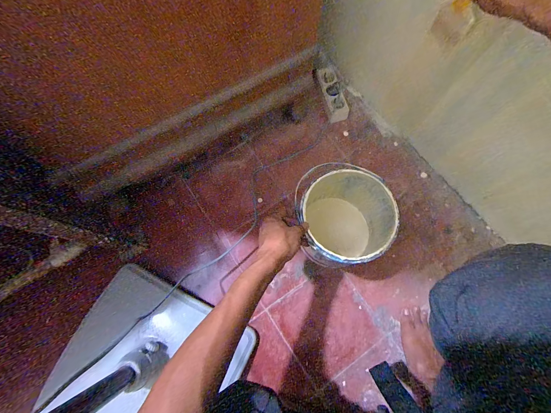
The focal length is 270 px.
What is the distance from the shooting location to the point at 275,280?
60.9 centimetres

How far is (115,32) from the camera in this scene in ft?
1.459

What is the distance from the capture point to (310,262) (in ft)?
2.028

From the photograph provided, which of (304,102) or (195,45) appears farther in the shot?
(304,102)

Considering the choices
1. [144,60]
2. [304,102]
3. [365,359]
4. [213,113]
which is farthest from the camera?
[304,102]

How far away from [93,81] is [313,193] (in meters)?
0.461

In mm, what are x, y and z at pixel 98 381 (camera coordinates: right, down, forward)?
(-270, 267, 406)

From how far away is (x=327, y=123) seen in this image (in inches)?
28.12

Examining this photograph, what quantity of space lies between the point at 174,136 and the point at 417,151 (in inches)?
23.33

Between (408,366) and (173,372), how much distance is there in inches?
19.39

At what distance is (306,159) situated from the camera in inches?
27.81

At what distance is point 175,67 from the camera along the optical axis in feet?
1.799

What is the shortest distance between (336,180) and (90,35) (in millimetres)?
527

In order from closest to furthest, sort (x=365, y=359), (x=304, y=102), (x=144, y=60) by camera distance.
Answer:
(x=144, y=60)
(x=365, y=359)
(x=304, y=102)

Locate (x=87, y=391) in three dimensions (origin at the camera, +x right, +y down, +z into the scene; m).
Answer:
(-0.274, 0.270, 0.389)

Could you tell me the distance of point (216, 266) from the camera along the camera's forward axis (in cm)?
60.8

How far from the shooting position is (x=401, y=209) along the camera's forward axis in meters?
0.651

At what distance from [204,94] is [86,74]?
247 mm

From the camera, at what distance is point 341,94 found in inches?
27.47

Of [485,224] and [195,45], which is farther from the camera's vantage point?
[485,224]

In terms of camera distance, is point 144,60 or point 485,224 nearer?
point 144,60

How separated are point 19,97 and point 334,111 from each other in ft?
2.024

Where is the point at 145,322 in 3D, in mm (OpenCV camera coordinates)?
(-248, 222, 510)
